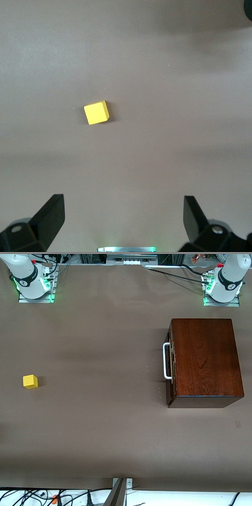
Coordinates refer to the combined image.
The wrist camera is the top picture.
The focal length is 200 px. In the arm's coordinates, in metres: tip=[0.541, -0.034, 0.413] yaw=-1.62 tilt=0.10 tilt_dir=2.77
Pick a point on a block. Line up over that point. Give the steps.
Block: pixel (97, 113)
Where the gripper would land: (138, 117)
Gap right in the picture ≈ -0.102 m
Gap up in the picture ≈ 0.021 m
Picture right, in the arm's axes = (cos(yaw), sin(yaw)) = (cos(-1.62), sin(-1.62)) = (-0.049, -0.999)
Picture up, in the arm's axes = (-sin(yaw), cos(yaw)) = (0.999, -0.049)
Move = gap right · picture right + gap up · picture up = -0.102 · (-0.049, -0.999) + 0.021 · (0.999, -0.049) = (0.026, 0.101) m
Target = tip + move = (0.541, -0.034) + (0.026, 0.101) = (0.567, 0.067) m
Distance to move = √(0.026² + 0.101²) = 0.104 m
Lined up before the move (within 0.02 m)? 0.104 ≥ 0.02, so no
